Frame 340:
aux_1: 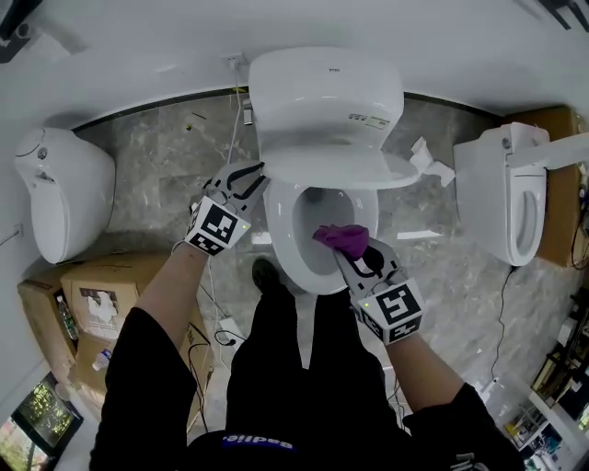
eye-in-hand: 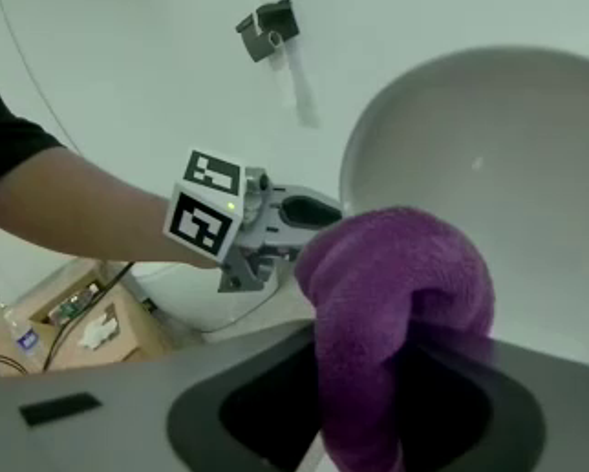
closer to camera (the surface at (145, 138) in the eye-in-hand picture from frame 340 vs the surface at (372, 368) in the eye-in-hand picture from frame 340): surface at (372, 368) in the eye-in-hand picture from frame 340
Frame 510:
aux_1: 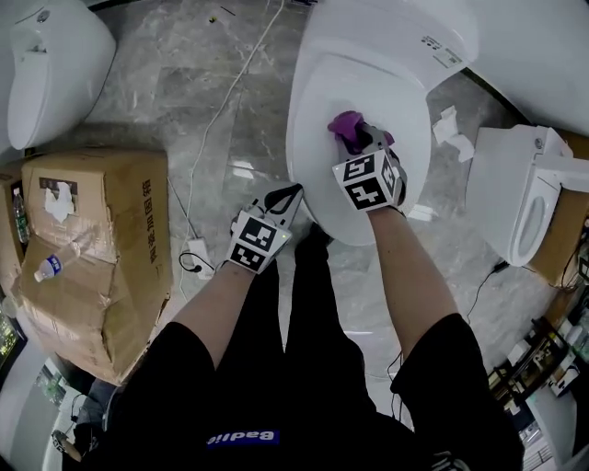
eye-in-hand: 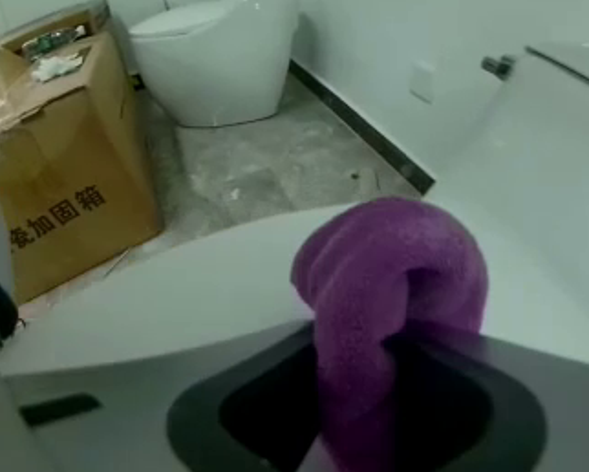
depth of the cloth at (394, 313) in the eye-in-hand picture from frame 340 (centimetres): 8.2
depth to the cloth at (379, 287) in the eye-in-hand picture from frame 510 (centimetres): 8.0
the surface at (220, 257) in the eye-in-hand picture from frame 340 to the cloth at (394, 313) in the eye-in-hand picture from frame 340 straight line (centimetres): 22.2
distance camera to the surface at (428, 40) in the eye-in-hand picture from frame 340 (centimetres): 45.5
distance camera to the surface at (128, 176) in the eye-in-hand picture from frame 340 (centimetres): 153.0
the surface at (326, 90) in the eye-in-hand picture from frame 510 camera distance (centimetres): 115.3
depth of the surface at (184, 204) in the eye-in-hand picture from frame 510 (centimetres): 90.6
